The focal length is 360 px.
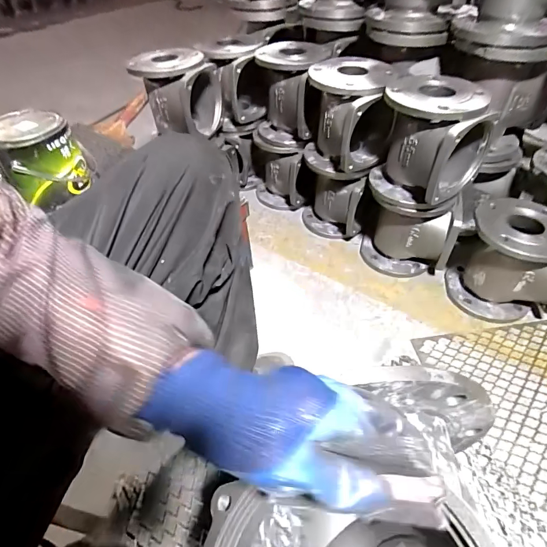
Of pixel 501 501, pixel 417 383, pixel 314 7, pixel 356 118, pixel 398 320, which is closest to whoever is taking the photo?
pixel 417 383

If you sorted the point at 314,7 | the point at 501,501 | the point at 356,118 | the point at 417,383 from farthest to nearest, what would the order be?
the point at 314,7, the point at 356,118, the point at 501,501, the point at 417,383

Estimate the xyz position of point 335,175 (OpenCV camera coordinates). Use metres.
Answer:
(0.144, -0.227, 0.834)

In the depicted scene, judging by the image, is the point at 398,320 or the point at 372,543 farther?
the point at 398,320

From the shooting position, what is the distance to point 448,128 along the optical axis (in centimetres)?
61.1

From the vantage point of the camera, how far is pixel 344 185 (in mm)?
865

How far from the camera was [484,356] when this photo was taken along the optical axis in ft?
2.34

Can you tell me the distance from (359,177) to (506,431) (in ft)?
1.88

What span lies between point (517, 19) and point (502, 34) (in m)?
0.06

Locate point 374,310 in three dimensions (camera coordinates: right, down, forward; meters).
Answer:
(0.225, 0.083, 0.800)

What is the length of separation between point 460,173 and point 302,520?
0.66m

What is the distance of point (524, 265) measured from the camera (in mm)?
689

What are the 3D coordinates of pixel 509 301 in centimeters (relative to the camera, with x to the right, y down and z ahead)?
(50.7, 6.0, 77.4)

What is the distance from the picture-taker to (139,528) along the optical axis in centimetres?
53.7

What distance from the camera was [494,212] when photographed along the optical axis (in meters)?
0.73

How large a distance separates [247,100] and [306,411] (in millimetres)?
1013

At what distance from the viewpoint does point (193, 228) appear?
1.252 ft

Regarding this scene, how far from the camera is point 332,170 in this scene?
831mm

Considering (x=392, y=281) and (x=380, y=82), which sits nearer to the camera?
(x=380, y=82)

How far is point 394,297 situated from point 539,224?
0.998 feet

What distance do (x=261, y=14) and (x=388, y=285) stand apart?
2.547ft

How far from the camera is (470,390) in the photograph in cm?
35.3

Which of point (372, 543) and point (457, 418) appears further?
point (372, 543)
